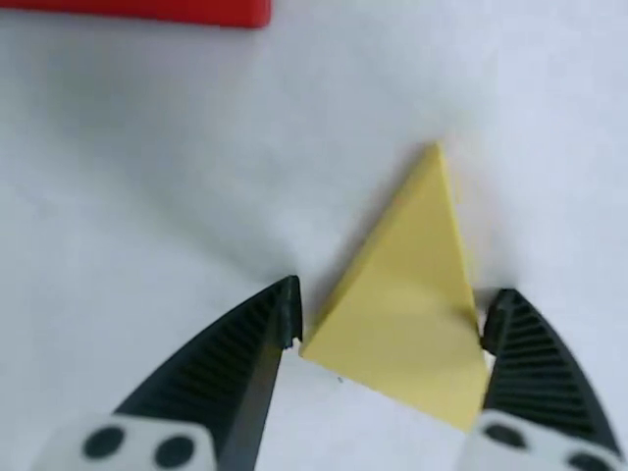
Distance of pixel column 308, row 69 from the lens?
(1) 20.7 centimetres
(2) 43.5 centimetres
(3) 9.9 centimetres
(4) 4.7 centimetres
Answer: 3
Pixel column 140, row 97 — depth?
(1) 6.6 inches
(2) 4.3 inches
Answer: 2
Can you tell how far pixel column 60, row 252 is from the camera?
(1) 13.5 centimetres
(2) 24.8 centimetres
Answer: 1
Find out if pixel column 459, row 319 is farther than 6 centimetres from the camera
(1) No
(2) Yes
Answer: 2
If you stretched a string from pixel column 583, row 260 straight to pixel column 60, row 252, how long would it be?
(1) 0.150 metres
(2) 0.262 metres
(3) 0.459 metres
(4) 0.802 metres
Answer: 1
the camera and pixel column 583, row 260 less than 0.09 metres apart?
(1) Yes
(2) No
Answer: 2
